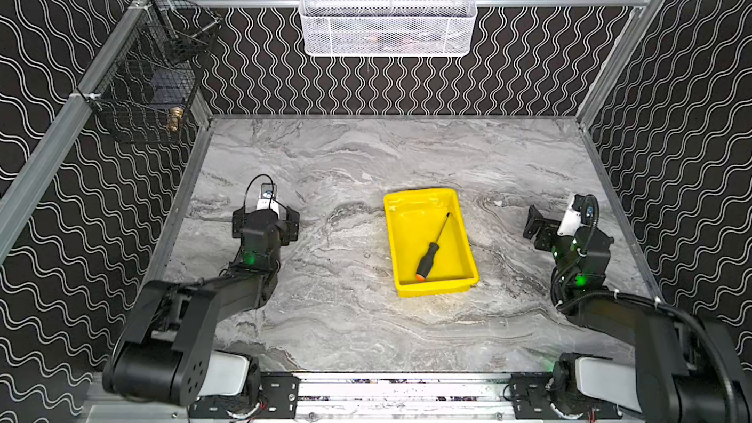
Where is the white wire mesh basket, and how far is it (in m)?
(395, 22), 0.614 m
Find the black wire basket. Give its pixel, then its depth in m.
(146, 89), 0.958 m
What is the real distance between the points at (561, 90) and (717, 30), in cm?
43.0
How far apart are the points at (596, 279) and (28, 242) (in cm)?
94.8
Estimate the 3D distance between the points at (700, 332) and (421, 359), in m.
0.482
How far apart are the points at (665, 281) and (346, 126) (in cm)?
89.8
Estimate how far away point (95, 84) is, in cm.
73.7
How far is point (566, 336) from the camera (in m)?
0.833
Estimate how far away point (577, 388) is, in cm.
65.1
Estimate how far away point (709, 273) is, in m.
0.785
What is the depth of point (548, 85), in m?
1.173
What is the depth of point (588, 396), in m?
0.630
